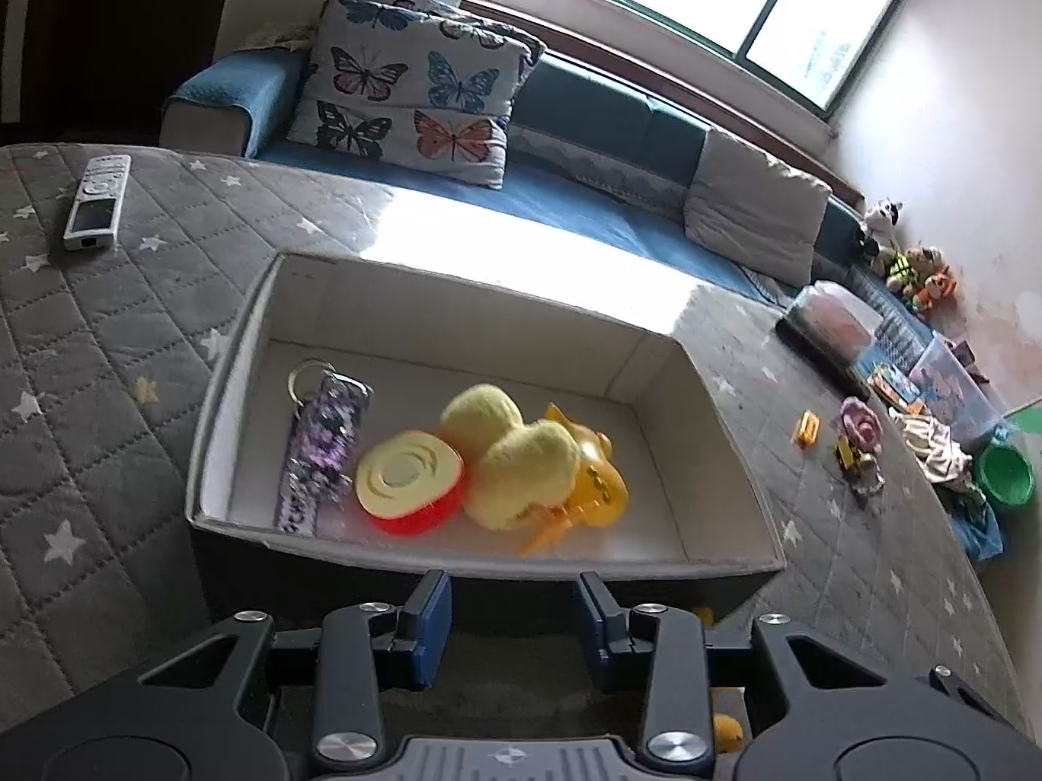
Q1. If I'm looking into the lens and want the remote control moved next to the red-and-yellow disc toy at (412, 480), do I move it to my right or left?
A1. Left.

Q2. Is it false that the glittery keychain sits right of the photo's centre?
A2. Yes.

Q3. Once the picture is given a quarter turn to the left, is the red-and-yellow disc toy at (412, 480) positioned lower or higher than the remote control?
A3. Higher.

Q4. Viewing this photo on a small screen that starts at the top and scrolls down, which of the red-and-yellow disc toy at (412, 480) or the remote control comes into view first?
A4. The remote control.

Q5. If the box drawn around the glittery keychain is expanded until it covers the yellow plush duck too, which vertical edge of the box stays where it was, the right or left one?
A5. Left.

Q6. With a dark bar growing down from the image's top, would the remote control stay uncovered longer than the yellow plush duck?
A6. No.

